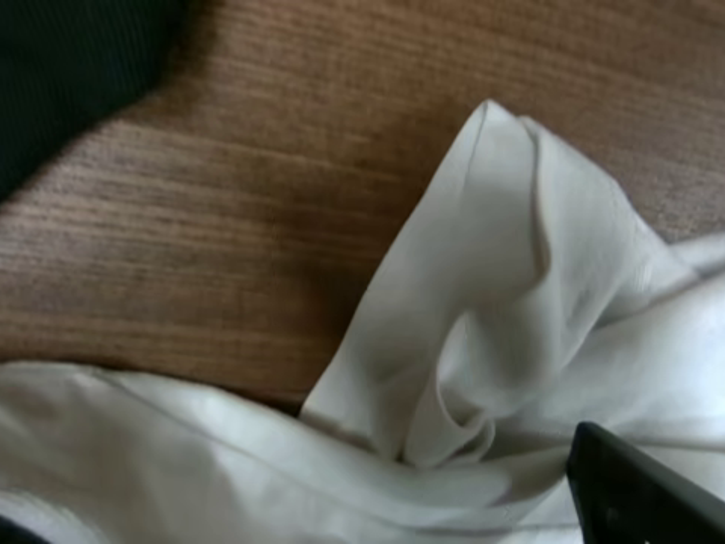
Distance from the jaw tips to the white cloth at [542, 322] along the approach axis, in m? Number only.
0.023
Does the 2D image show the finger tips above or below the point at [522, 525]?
above
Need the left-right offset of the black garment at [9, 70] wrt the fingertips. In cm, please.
left 5.3
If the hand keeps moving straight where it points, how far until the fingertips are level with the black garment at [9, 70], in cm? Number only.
0.9
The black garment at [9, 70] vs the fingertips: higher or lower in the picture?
higher
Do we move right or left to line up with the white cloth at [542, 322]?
right
